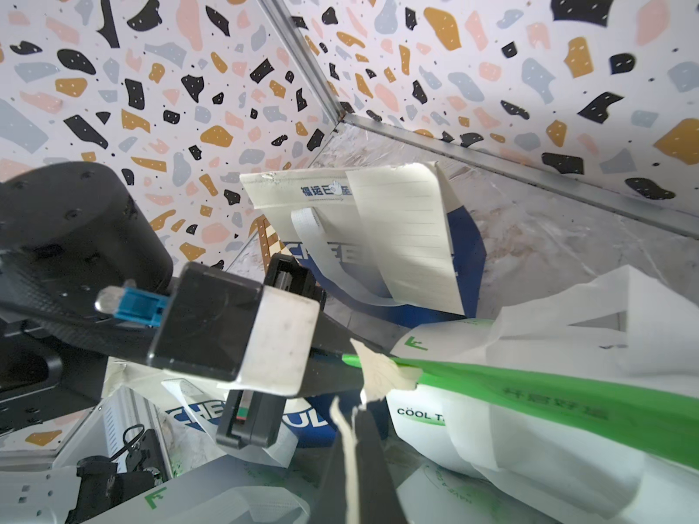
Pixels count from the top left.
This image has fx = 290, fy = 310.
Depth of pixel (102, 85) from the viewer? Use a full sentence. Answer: The camera sees pixel (102, 85) at a depth of 492mm.
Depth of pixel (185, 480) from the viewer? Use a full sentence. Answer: The camera sees pixel (185, 480) at a depth of 303mm.
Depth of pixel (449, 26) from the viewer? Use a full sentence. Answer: The camera sees pixel (449, 26) at a depth of 371mm.
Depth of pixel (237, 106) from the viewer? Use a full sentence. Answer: The camera sees pixel (237, 106) at a depth of 624mm.
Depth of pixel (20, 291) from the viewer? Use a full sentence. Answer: The camera sees pixel (20, 291) at a depth of 130mm.
